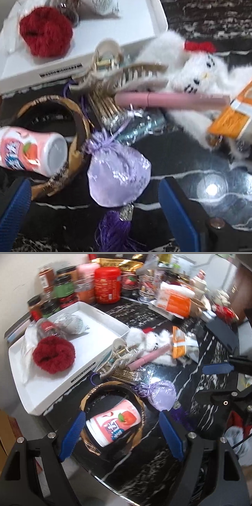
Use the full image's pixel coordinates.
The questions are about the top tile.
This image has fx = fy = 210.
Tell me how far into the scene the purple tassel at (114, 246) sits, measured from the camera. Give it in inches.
Roughly 7.6 inches.

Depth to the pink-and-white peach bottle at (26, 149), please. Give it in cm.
22.7 centimetres or so.

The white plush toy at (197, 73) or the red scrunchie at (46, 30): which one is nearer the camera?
The white plush toy is the nearer one.

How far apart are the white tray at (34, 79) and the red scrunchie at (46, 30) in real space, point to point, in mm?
About 80 millimetres, straight-line.

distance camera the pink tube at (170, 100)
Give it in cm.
About 22.4 centimetres from the camera.

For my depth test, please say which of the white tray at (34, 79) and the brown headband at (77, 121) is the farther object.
That would be the white tray.

